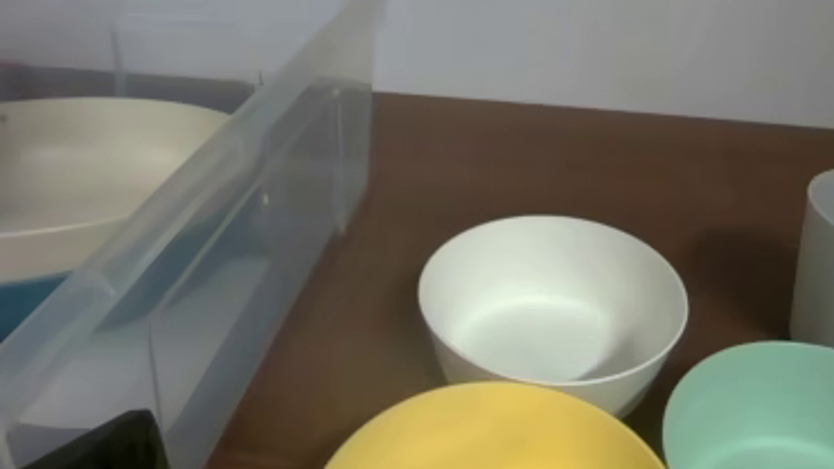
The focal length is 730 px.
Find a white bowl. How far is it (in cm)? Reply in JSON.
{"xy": [553, 296], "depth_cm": 38.1}
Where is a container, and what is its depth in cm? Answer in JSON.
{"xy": [233, 37], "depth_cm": 46.1}
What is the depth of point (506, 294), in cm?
37.5
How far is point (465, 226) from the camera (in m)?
0.456
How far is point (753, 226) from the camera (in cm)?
47.2
